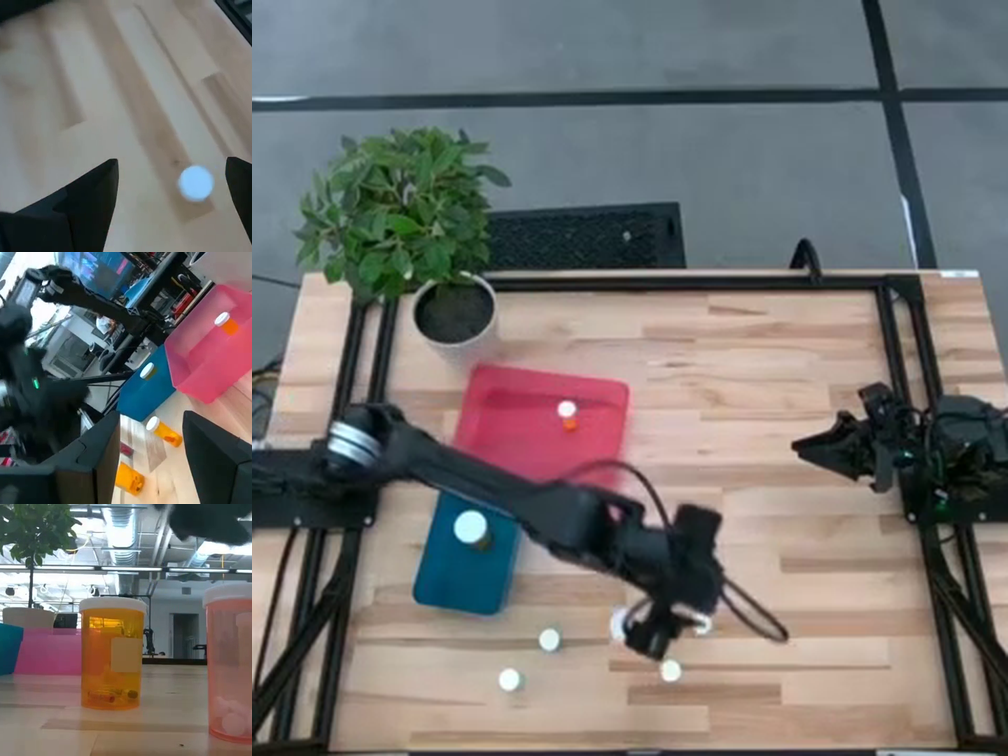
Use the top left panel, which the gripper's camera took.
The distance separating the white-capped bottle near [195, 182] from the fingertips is 3 inches.
